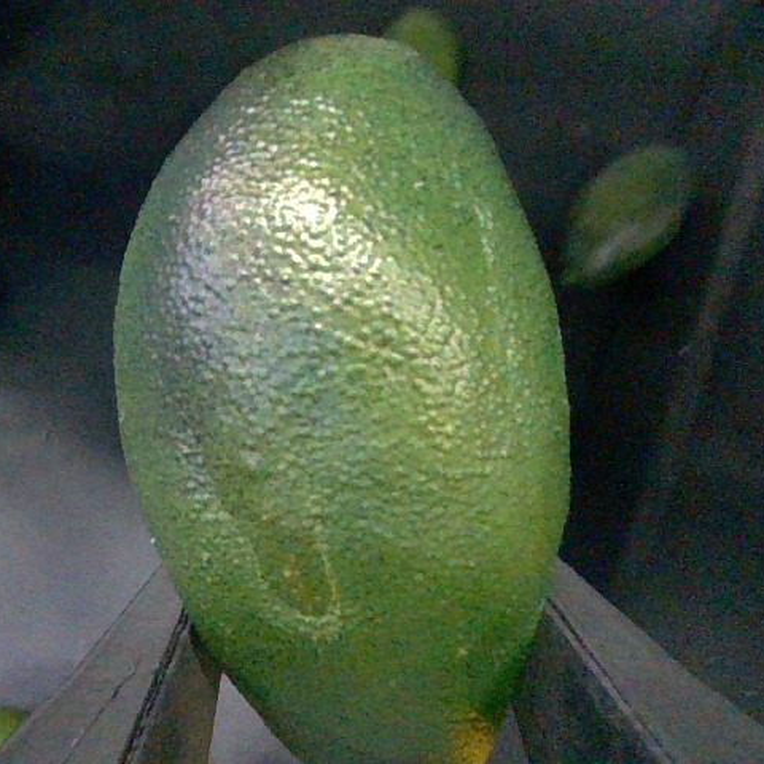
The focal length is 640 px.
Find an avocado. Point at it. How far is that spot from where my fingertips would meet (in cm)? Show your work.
Where the fingertips would meet: pixel (340, 532), depth: about 10.0 cm
Avocado: pixel (346, 400), depth: about 6.0 cm
Forward = object depth - fingertip depth = 6.0 - 10.0 = -4.0 cm
Right of the fingertips: about -0.3 cm
Down from the fingertips: about -2.2 cm
Distance = sqrt(forward^2 + right^2 + down^2) = sqrt((-4.0)^2 + (-0.3)^2 + (-2.2)^2) = 4.6 cm
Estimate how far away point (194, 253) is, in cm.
6.4
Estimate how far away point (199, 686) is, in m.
0.076
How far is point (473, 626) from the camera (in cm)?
6.6
